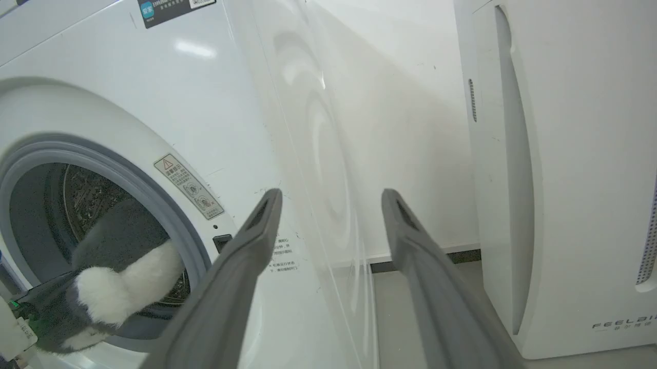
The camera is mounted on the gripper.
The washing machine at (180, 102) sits 217 millimeters from the camera.
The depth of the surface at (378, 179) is 755 millimeters.
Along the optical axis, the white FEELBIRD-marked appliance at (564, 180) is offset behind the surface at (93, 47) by 136 millimeters.
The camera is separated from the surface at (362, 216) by 796 millimeters.
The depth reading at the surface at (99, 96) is 229 millimeters.
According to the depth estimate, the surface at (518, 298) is 485 millimeters from the camera.
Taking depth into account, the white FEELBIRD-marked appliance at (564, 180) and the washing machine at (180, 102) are 489 millimeters apart.
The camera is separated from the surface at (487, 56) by 380 millimeters.
